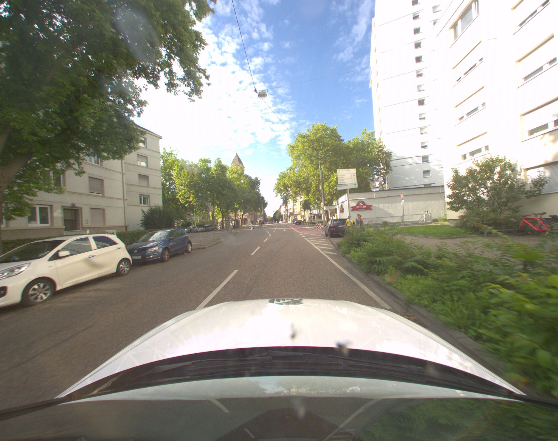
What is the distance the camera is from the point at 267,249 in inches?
442

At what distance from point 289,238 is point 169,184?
48895mm

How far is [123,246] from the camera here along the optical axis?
23.3ft

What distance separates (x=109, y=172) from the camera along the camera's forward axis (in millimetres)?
22544

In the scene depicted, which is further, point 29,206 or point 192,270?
point 29,206

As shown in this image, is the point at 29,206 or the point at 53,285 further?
the point at 29,206

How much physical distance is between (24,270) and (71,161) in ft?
23.5

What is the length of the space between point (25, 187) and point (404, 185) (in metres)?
48.0

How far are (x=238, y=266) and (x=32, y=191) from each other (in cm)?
986

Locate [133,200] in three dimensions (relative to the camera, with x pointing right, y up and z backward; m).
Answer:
(-21.82, 2.74, -30.55)

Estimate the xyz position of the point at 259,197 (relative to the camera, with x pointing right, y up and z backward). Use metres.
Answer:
(-8.08, 7.34, -73.27)

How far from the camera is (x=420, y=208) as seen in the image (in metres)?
26.1

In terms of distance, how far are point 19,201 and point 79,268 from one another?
23.3 feet

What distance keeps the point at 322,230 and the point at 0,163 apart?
24.3m

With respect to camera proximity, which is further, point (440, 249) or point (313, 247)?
point (313, 247)

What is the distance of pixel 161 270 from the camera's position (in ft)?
24.0

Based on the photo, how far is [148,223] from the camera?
2440cm

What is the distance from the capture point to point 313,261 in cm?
751

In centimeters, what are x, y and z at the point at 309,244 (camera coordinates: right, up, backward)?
(166, -152, -1302)

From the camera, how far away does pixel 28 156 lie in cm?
833

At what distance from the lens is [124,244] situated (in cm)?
722

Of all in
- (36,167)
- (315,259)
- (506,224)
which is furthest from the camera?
(506,224)

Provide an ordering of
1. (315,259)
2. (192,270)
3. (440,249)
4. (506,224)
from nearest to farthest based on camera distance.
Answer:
1. (440,249)
2. (192,270)
3. (315,259)
4. (506,224)
